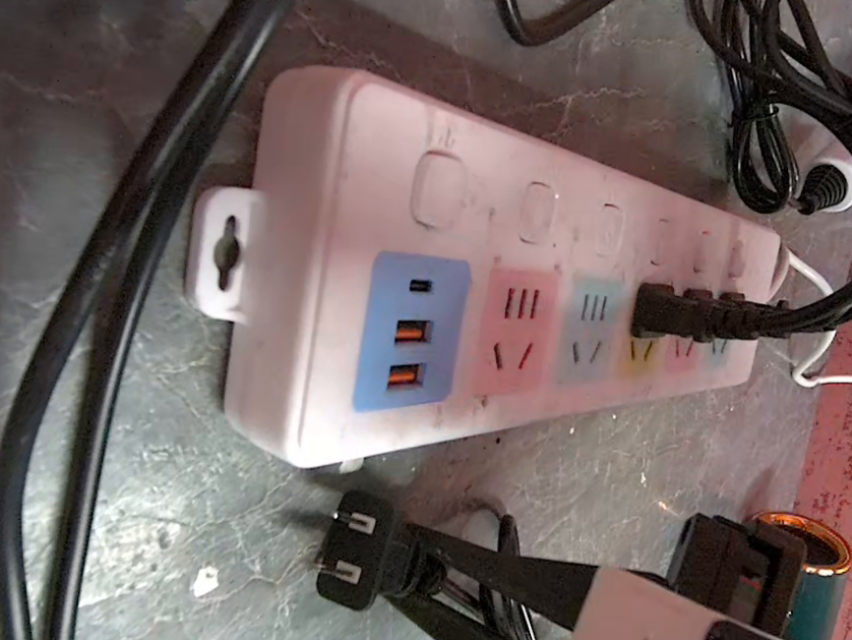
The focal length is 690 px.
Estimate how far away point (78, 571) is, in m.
0.139
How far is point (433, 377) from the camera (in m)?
0.170
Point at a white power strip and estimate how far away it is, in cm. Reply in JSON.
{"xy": [424, 263], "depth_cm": 15.9}
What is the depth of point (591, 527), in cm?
33.0
